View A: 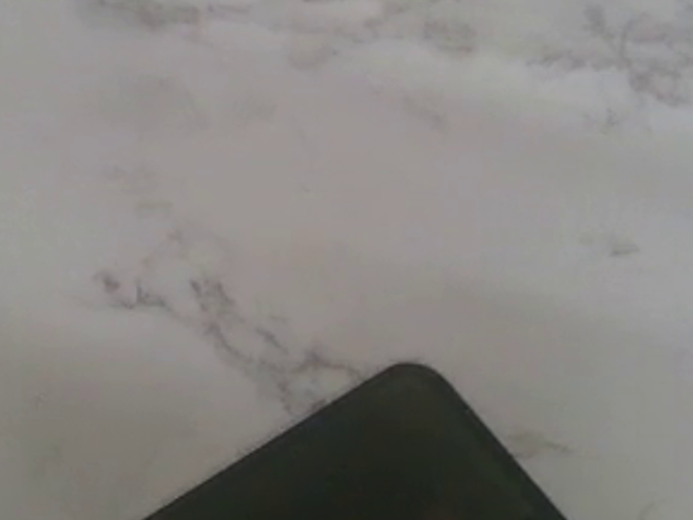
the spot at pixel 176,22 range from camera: 24.1 centimetres
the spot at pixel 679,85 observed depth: 23.9 centimetres
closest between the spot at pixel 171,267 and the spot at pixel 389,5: the spot at pixel 171,267
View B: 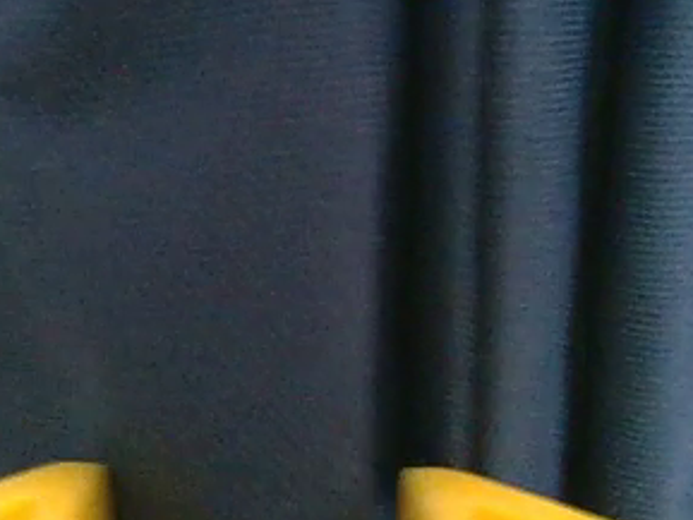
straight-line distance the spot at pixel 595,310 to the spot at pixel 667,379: 1.0 centimetres
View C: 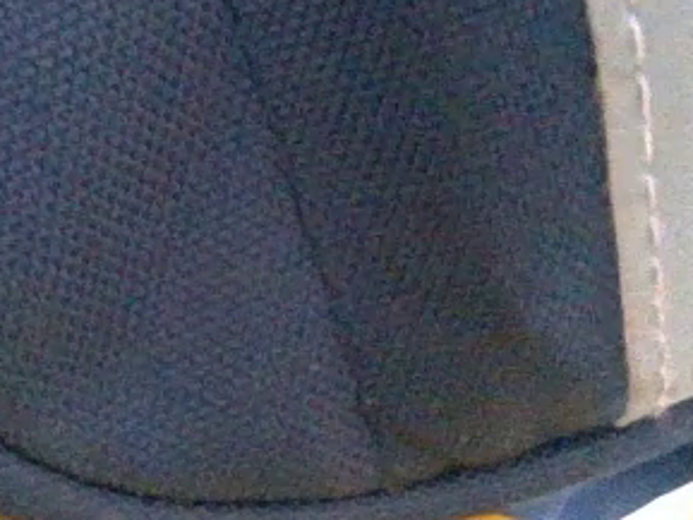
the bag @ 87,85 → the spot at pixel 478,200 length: 3.0 centimetres
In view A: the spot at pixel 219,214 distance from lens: 20.7 centimetres
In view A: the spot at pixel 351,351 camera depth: 18.9 centimetres
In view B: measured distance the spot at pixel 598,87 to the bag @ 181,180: 4.4 centimetres
